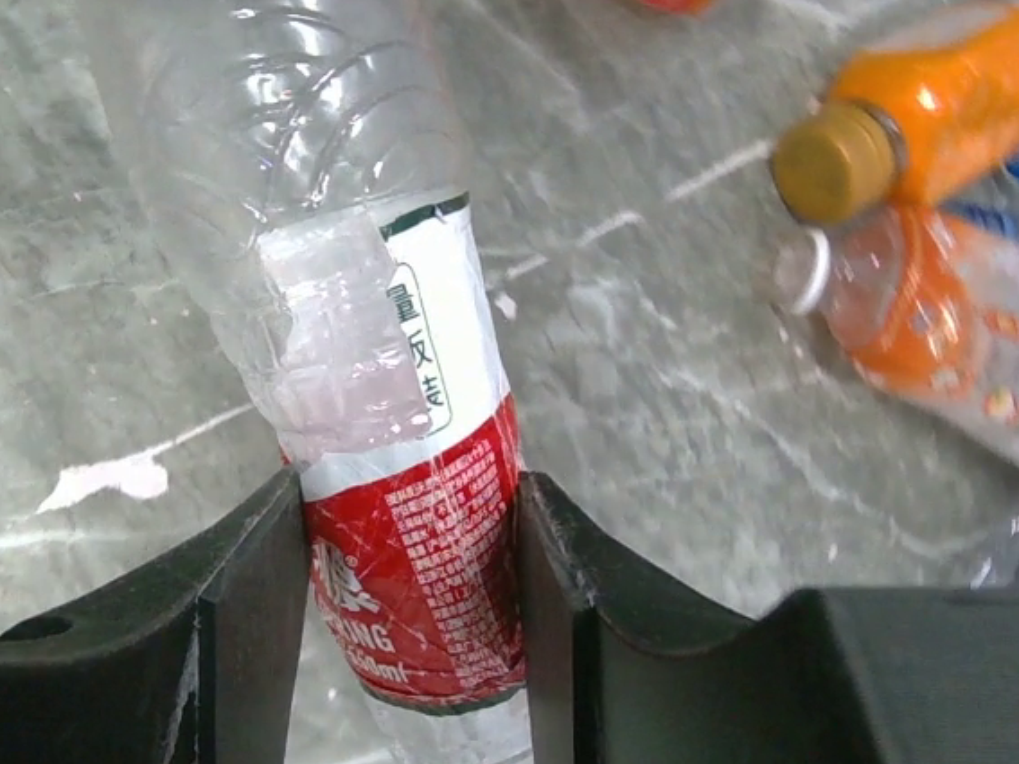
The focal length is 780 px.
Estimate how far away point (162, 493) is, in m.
0.222
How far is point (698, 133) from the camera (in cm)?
28.9
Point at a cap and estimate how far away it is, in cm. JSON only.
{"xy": [834, 153], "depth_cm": 27.1}
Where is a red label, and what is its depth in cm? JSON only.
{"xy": [410, 534], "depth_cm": 13.4}
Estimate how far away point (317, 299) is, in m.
0.125
